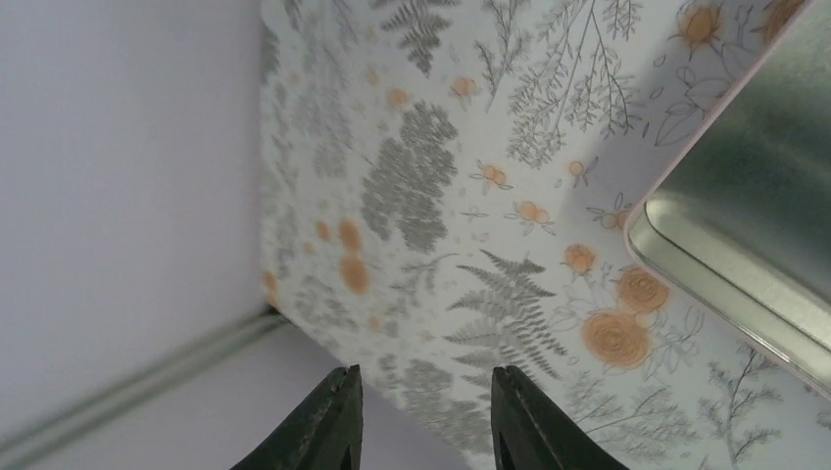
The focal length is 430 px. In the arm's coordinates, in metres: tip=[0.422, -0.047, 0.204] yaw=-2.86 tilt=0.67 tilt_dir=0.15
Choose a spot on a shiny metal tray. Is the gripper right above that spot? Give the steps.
Shiny metal tray: pixel (728, 229)
Where the gripper would land: (638, 195)
Gap right in the image ≈ 0.044 m
Gap up in the image ≈ -0.011 m
Image right, in the arm's axes = (cos(yaw), sin(yaw)) = (cos(-2.86), sin(-2.86)) = (-0.961, -0.278)
Image up, in the arm's axes = (-sin(yaw), cos(yaw)) = (0.278, -0.961)
Move = gap right * image right + gap up * image up = 0.044 * (-0.961, -0.278) + (-0.011) * (0.278, -0.961) = (-0.045, -0.002) m
Goal = tip + move = (0.422, -0.047) + (-0.045, -0.002) = (0.377, -0.049) m
Length of the move = sqrt((-0.045)^2 + (-0.002)^2) = 0.045 m
Lined up (within 0.02 m)? 0.045 >= 0.02, so no
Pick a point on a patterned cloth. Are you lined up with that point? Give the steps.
Patterned cloth: pixel (477, 122)
Where the gripper would land: (638, 195)
Gap right in the image ≈ -0.104 m
Gap up in the image ≈ 0.036 m
Image right, in the arm's axes = (cos(yaw), sin(yaw)) = (cos(-2.86), sin(-2.86)) = (-0.961, -0.278)
Image up, in the arm's axes = (-sin(yaw), cos(yaw)) = (0.278, -0.961)
Move = gap right * image right + gap up * image up = -0.104 * (-0.961, -0.278) + 0.036 * (0.278, -0.961) = (0.110, -0.006) m
Goal = tip + move = (0.422, -0.047) + (0.110, -0.006) = (0.532, -0.053) m
Length of the move = sqrt(0.110^2 + (-0.006)^2) = 0.110 m
Lined up (within 0.02 m)? 0.110 >= 0.02, so no
